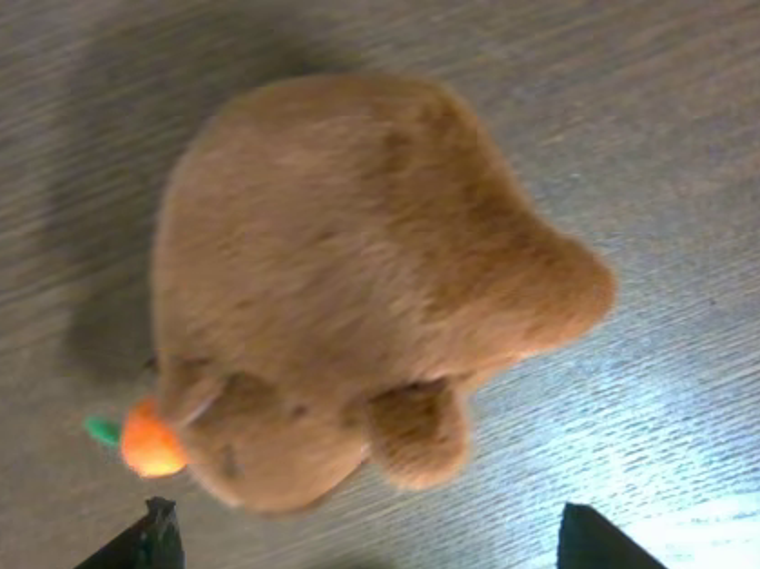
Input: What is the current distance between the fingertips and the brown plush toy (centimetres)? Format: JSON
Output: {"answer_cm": 4.9}
